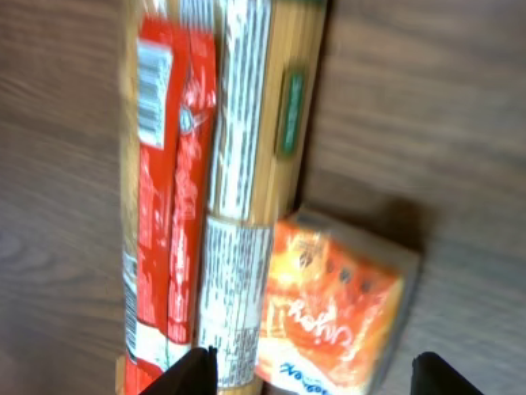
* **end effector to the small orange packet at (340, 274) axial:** 2.4 in
